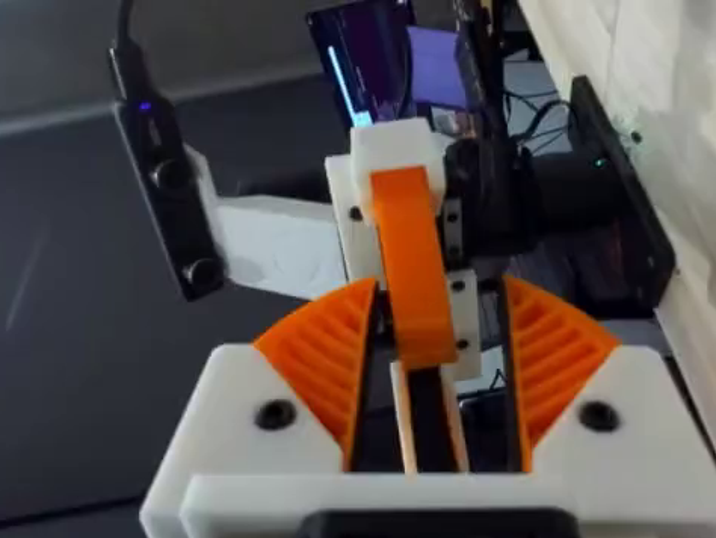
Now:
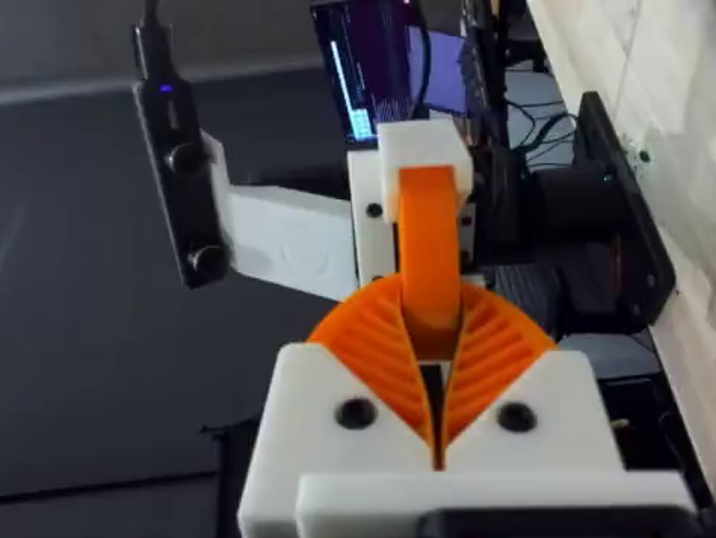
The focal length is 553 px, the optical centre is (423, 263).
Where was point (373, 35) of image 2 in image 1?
[370, 36]
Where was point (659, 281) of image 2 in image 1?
[659, 263]
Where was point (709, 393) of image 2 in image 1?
[715, 372]
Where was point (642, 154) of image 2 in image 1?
[634, 135]
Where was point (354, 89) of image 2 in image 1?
[355, 93]
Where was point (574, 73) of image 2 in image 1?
[564, 58]
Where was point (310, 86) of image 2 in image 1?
[311, 93]
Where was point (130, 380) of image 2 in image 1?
[155, 394]
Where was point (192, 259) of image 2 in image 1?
[187, 273]
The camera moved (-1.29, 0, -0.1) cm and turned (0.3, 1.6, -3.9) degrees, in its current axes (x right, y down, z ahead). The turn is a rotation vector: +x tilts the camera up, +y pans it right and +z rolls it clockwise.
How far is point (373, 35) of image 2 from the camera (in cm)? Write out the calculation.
Match in image 1: (370, 36)
Lens distortion: small
Corrected for the turn = (370, 36) rotated by (-0.3, -1.6, 3.9) degrees = (370, 35)
Disparity in x = 370 - 373 = -3 px, too small to triangulate
Depth by eye ~ 211.1 cm
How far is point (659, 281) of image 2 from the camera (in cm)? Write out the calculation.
Match in image 1: (659, 263)
Lens distortion: small
Corrected for the turn = (659, 263) rotated by (-0.3, -1.6, 3.9) degrees = (640, 281)
Disparity in x = 640 - 659 = -19 px
Pixels from centre = 640 - 423 = 217 px
Depth = (focal length * move right - pixels from centre * move ahead) / disparity = (553 * (-1.29) - 217 * (-0.1)) / (-19) = (-713.37 - (-21.7)) / (-19) = -691.67 / (-19) = 36.4 cm
